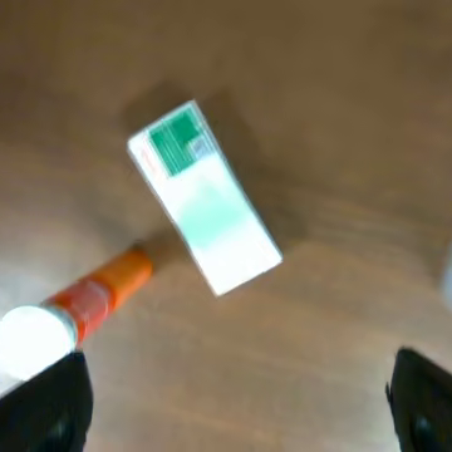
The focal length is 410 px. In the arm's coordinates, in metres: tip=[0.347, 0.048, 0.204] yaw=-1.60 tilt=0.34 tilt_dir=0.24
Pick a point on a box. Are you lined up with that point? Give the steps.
Box: at (204, 199)
Going straight down, the gripper lands at: (269, 242)
Gap right in the picture ≈ -0.045 m
Gap up in the picture ≈ 0.030 m
Picture right, in the arm's axes = (cos(yaw), sin(yaw)) = (cos(-1.60), sin(-1.60)) = (-0.029, -1.000)
Picture up, in the arm's axes = (-sin(yaw), cos(yaw)) = (1.000, -0.029)
Move = gap right × picture right + gap up × picture up = -0.045 × (-0.029, -1.000) + 0.030 × (1.000, -0.029) = (0.031, 0.044) m
New position = tip + move = (0.347, 0.048) + (0.031, 0.044) = (0.378, 0.092) m
Distance to move = √(0.031² + 0.044²) = 0.054 m
Lined up (within 0.02 m)? 0.054 ≥ 0.02, so no
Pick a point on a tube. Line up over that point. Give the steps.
Tube: at (82, 308)
Going straight down, the gripper lands at: (269, 242)
Gap right in the picture ≈ -0.092 m
Gap up in the picture ≈ -0.023 m
Picture right, in the arm's axes = (cos(yaw), sin(yaw)) = (cos(-1.60), sin(-1.60)) = (-0.029, -1.000)
Picture up, in the arm's axes = (-sin(yaw), cos(yaw)) = (1.000, -0.029)
Move = gap right × picture right + gap up × picture up = -0.092 × (-0.029, -1.000) + (-0.023) × (1.000, -0.029) = (-0.020, 0.093) m
New position = tip + move = (0.347, 0.048) + (-0.020, 0.093) = (0.327, 0.141) m
Distance to move = √((-0.020)² + 0.093²) = 0.095 m
Already lined up (within 0.02 m)? 0.095 ≥ 0.02, so no
